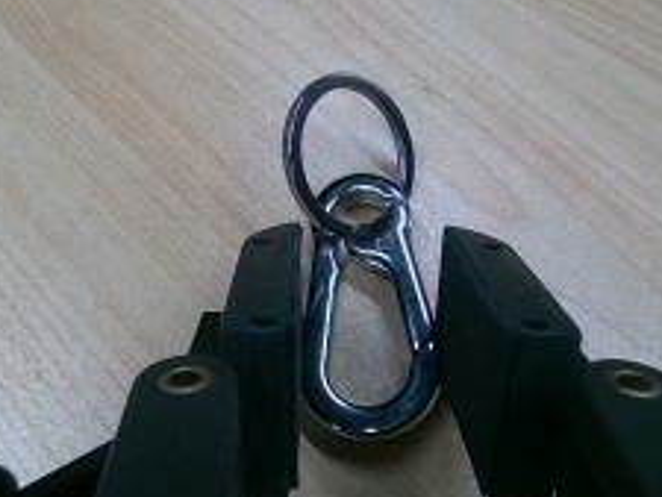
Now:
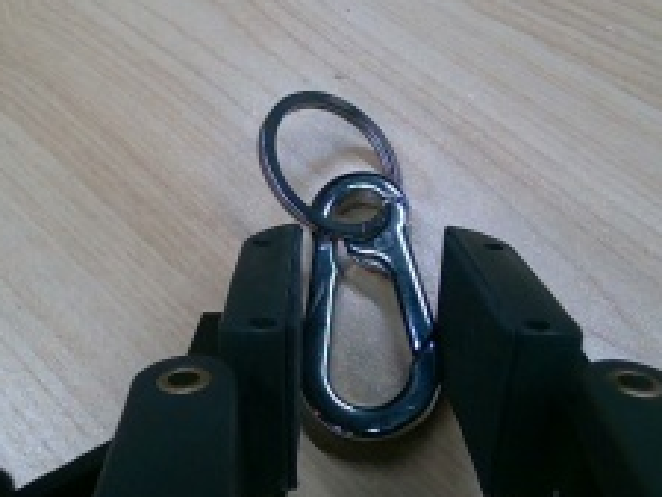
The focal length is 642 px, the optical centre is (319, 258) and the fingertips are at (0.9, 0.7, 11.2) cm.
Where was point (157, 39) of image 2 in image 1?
[240, 39]
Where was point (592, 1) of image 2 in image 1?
out of view
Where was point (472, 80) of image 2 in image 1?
[563, 102]
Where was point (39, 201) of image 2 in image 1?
[120, 197]
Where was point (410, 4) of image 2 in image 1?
[500, 19]
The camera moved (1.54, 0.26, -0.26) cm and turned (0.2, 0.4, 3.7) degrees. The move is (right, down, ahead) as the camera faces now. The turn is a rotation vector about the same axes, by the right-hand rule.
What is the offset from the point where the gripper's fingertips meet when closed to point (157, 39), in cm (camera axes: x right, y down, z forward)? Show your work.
Same point in image 1: (240, 39)
Lens distortion: small
With the camera's turn undone = (240, 39) rotated by (-0.2, -0.4, -3.7) degrees = (222, 47)
Shift in x = 222 - 157 = 65 px
Pixels from centre = 222 - 319 = -97 px
Depth = (focal length * move right - pixels from centre * move ahead) / shift = (642 * 1.54 - (-97) * (-0.26)) / 65 = (988.68 - 25.22) / 65 = 963.46 / 65 = 14.8 cm
Right of the camera = (x - centre x) * depth / focal length = (157 - 319) * 14.8 / 642 = -3.7 cm
Down from the camera = (y - centre y) * depth / focal length = (39 - 258) * 14.8 / 642 = -5.0 cm
Offset = (right, down, depth) - fingertips = (-3.7, -5.0, 14.8) - (0.9, 0.7, 11.2) = (-4.6, -5.7, 3.6) cm
Would closing now pinch that exact spot? no
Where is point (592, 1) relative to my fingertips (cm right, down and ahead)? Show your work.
Same point in image 1: out of view, so can't triangulate
Depth by eye ~ 14.6 cm
Right of the camera = (x - centre x) * depth / focal length = (592 - 319) * 14.6 / 642 = 6.2 cm
Down from the camera = (y - centre y) * depth / focal length = (1 - 258) * 14.6 / 642 = -5.8 cm
Offset = (right, down, depth) - fingertips = (6.2, -5.8, 14.6) - (0.9, 0.7, 11.2) = (5.3, -6.5, 3.4) cm
Would closing now pinch that exact spot? no
